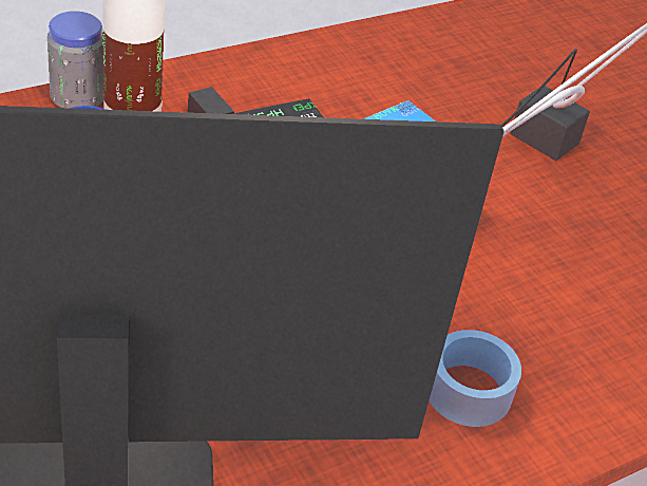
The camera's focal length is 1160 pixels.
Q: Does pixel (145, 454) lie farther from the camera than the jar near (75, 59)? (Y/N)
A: N
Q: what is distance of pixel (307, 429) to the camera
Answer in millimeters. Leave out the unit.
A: 1059
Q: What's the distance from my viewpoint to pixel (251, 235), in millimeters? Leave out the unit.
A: 886
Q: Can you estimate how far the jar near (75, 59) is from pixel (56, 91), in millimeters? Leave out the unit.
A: 66
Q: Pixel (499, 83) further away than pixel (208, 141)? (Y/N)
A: Y
